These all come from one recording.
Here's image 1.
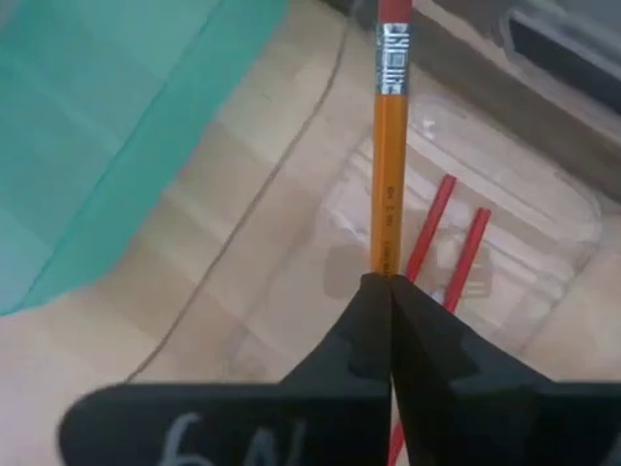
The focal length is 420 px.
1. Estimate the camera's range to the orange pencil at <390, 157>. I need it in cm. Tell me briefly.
Approximately 9.8 cm.
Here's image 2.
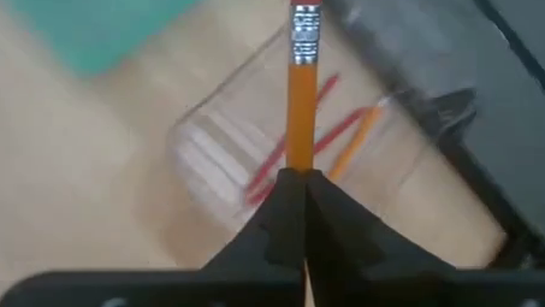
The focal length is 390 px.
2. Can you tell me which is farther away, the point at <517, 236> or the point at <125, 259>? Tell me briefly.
The point at <517, 236>, I'd say.
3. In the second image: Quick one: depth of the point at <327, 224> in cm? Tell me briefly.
Roughly 7.7 cm from the viewpoint.
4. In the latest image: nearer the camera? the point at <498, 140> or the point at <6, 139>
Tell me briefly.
The point at <6, 139> is closer.
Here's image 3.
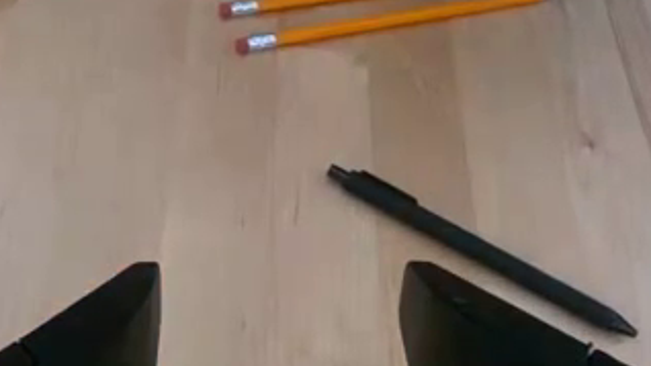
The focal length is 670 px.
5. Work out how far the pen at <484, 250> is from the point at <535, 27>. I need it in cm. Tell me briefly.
The distance is about 15.3 cm.
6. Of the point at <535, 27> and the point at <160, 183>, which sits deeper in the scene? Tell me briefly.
The point at <535, 27>, I'd say.
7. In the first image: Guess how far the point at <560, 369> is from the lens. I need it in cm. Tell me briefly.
I'd estimate 22.2 cm.
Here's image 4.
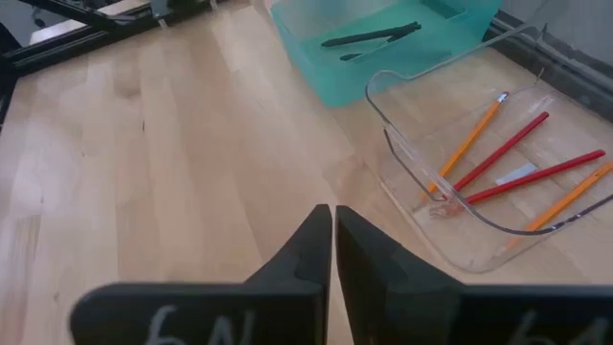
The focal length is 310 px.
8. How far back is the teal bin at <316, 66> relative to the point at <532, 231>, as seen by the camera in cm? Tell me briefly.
About 10.4 cm.
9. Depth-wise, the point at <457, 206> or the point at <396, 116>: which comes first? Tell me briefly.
The point at <457, 206> is nearer.
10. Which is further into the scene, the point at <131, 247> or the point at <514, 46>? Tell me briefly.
The point at <514, 46> is farther.
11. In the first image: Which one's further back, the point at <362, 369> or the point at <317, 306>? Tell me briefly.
I'd go with the point at <317, 306>.
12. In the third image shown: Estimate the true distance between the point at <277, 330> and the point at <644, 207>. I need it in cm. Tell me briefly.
I'd say 19.2 cm.
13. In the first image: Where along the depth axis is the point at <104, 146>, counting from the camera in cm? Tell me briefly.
It's roughly 27.8 cm from the lens.
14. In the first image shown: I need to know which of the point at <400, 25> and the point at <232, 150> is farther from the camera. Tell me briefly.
It would be the point at <232, 150>.
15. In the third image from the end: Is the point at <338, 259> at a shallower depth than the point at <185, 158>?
Yes.
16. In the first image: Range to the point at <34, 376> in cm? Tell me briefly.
Roughly 29.8 cm.
